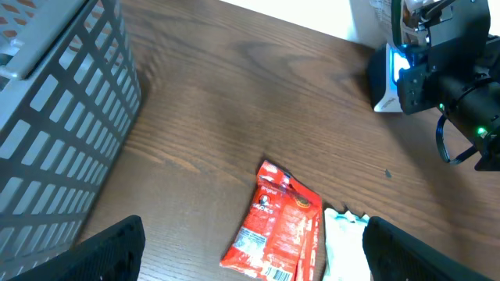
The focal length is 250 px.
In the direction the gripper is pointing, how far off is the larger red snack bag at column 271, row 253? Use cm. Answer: Depth-wise, along the approach, the larger red snack bag at column 271, row 253 lies in front of the fingers by 18cm.
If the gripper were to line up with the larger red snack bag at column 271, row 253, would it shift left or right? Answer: Compared with the jaws, the larger red snack bag at column 271, row 253 is off to the right.
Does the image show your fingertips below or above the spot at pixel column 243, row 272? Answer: In the image, the fingertips are above the spot at pixel column 243, row 272.
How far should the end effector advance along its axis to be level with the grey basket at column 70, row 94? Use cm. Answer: Looking down the gripper's axis, the fingertips are behind the grey basket at column 70, row 94 by 13cm.
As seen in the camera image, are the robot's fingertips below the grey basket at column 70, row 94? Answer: Yes.
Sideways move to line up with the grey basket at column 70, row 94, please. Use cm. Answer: Laterally, the grey basket at column 70, row 94 lies away from the gripper tips by 14cm left.
